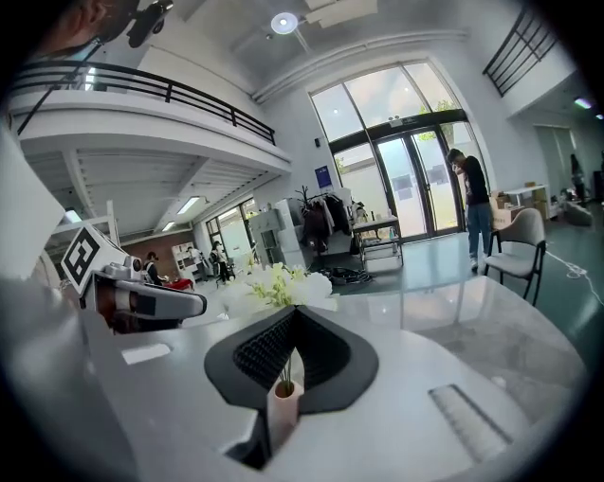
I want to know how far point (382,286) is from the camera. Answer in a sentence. Point (382,286) has a depth from the camera of 171 centimeters.
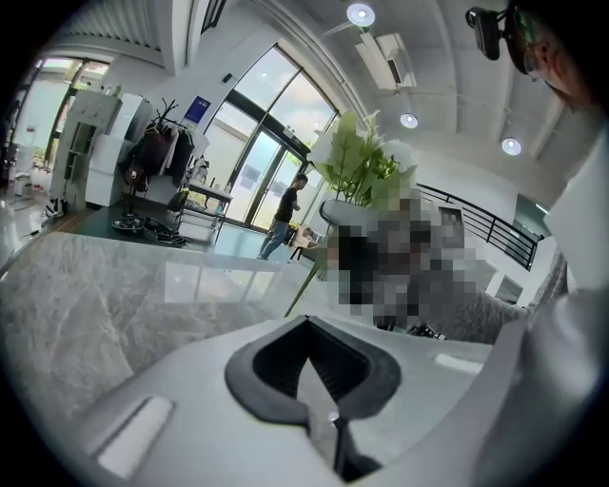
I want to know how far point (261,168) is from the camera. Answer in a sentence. Point (261,168) has a depth from the camera of 308 centimeters.
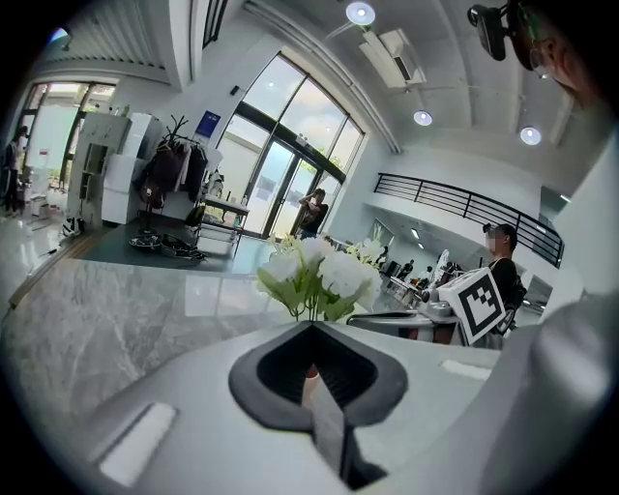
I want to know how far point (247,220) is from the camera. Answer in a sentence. Point (247,220) has a depth from the camera of 323 centimeters.
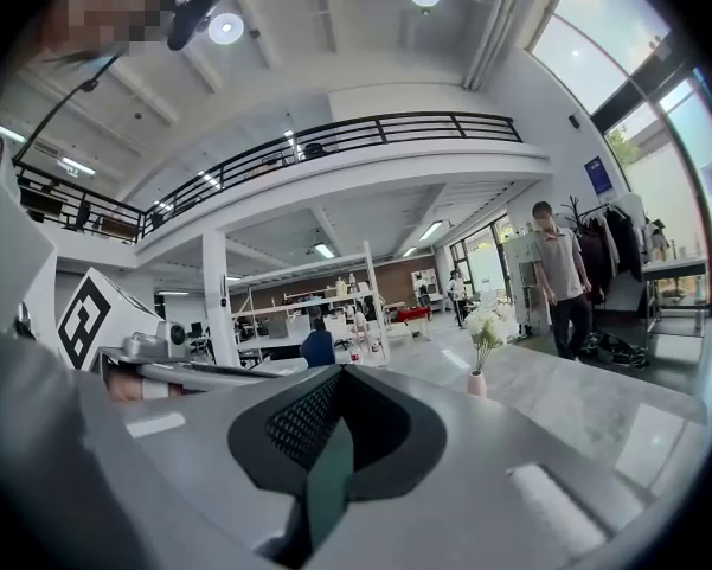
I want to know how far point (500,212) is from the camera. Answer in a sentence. Point (500,212) has a depth from the camera of 340 centimeters.
